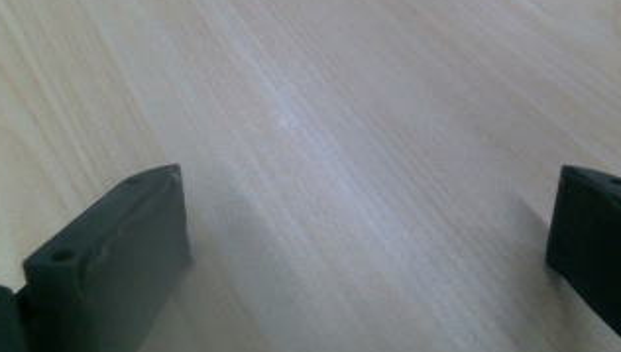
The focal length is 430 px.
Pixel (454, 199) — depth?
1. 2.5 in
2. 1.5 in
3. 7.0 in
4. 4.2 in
4.
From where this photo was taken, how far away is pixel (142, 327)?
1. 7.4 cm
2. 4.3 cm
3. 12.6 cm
1.
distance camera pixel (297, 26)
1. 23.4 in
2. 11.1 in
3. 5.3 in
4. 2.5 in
3.
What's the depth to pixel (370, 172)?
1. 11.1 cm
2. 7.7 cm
1.
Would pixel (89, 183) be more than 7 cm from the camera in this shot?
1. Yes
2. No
1.
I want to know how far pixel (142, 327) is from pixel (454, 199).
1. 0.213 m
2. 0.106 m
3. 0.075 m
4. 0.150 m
3.
